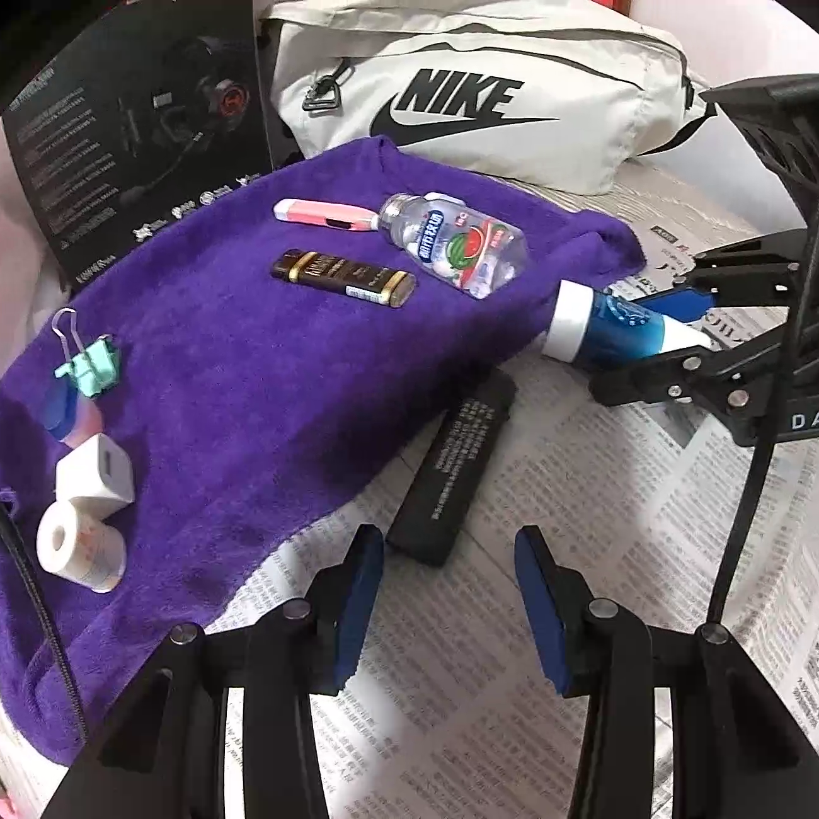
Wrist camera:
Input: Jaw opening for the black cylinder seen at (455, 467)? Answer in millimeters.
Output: Maybe 20 millimeters.
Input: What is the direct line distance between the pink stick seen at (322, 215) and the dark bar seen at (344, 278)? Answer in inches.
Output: I'd say 3 inches.
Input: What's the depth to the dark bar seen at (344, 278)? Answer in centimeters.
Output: 17 centimeters, roughly.
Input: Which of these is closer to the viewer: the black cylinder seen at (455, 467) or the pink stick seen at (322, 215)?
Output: The black cylinder sits closer.
